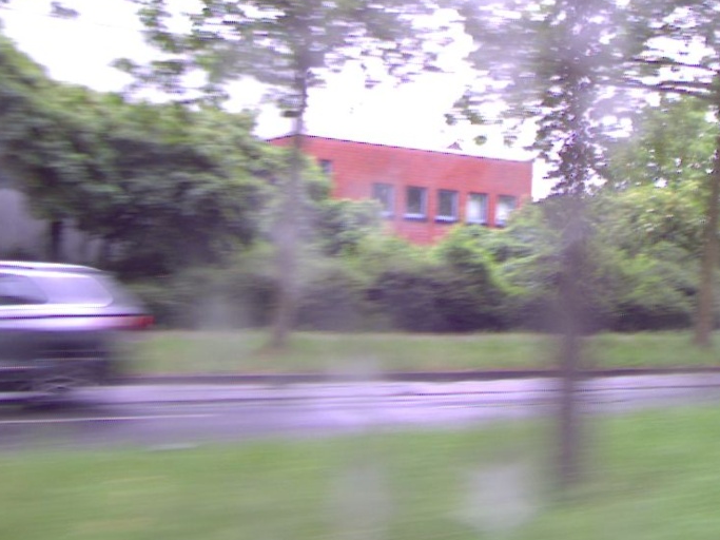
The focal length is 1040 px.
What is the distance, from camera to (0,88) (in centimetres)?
2375

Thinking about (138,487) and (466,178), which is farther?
(466,178)

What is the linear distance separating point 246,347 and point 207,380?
260cm

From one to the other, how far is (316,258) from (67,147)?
255 inches

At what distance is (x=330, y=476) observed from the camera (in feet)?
20.7

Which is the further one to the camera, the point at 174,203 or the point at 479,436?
the point at 174,203

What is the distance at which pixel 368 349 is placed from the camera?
1988 cm

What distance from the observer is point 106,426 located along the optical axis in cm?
1115

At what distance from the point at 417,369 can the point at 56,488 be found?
11.8 metres

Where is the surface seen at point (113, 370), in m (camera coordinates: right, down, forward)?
(-2.85, 1.13, 12.39)

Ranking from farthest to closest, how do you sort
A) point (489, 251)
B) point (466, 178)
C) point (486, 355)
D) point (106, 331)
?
point (466, 178)
point (489, 251)
point (486, 355)
point (106, 331)

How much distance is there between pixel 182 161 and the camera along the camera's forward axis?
2654cm

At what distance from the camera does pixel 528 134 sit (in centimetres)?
2875

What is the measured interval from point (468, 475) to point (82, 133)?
20.7m

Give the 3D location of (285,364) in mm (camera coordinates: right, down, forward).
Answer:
(-1184, 1479, 17051)

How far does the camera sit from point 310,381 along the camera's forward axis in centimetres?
1686

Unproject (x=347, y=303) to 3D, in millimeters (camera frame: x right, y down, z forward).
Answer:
(-273, 808, 25836)

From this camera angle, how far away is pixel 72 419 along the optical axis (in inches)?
466

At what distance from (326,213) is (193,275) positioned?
7.65 m

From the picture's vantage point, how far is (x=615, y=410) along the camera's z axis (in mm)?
8662

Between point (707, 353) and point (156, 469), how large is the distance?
1668 cm

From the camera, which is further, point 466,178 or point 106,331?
point 466,178

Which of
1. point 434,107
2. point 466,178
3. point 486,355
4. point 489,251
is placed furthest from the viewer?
point 466,178
